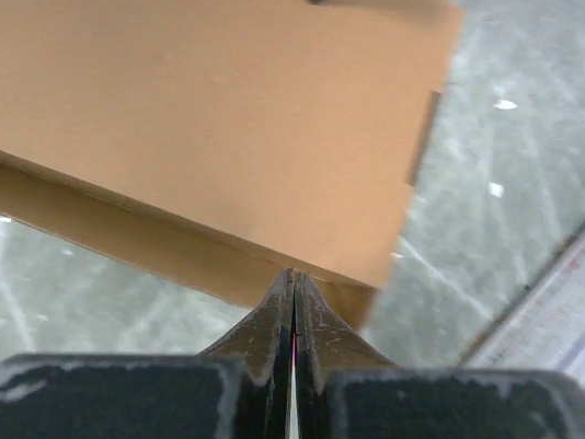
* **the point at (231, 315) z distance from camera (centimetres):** 27
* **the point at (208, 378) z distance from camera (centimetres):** 3
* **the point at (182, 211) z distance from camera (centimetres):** 20
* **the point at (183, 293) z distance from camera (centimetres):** 26
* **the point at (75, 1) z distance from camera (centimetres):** 20
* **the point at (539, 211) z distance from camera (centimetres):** 34
